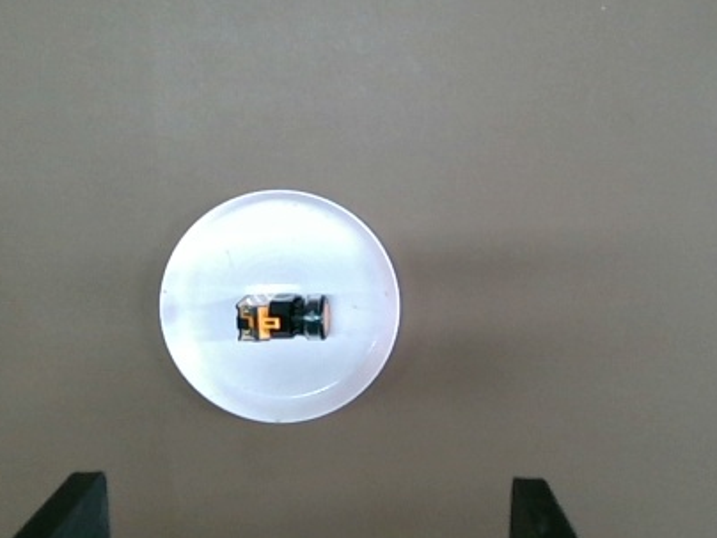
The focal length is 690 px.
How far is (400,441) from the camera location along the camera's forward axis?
576mm

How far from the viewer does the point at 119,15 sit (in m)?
0.504

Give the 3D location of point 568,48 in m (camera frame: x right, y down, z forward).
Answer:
(0.162, -0.170, 0.522)

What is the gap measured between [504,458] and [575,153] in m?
0.259

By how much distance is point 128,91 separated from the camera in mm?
514

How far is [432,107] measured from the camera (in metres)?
0.526

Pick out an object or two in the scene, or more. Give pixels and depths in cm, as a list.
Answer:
- small white plate (281, 384): 55.9 cm
- orange switch (281, 318): 51.2 cm

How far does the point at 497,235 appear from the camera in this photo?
0.547 m

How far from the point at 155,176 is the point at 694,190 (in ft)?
1.402

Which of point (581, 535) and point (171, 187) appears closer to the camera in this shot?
point (171, 187)

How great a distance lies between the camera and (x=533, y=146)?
1.755 ft

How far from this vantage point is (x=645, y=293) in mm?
561

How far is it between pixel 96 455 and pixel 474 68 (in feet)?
1.424

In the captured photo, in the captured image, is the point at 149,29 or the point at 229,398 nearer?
the point at 149,29

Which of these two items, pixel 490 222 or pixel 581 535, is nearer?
pixel 490 222

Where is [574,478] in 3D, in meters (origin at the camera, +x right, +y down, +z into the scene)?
(0.183, 0.178, 0.588)

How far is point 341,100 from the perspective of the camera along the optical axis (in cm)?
52.2

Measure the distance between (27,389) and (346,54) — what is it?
0.368 m
